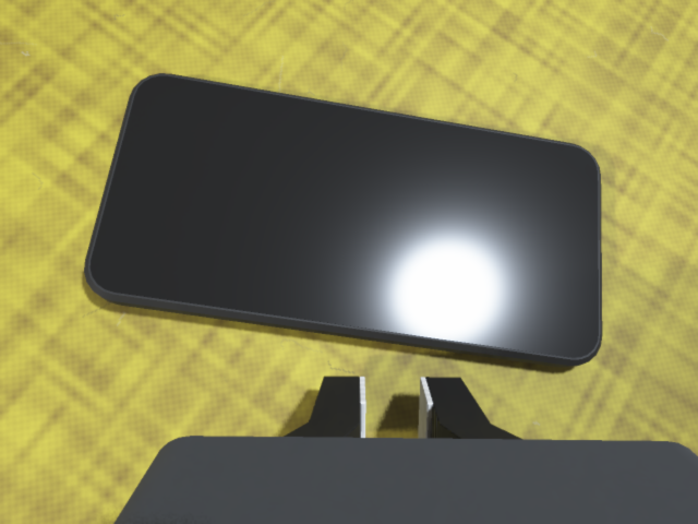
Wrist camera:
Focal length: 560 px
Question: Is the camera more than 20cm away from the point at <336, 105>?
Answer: no

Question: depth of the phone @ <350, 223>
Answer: 15cm

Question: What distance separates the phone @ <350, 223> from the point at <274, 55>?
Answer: 6cm

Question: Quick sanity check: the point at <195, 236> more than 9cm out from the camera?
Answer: yes

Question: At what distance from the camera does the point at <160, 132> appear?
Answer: 16cm

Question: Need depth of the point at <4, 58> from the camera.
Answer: 16cm

